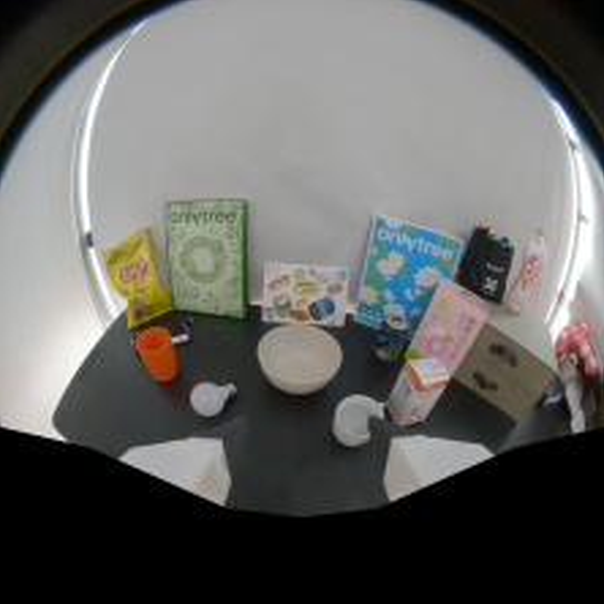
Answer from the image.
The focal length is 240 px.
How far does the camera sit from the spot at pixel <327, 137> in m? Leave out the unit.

0.397

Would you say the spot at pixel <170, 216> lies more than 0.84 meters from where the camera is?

No.

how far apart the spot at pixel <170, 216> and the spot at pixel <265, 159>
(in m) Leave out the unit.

0.262

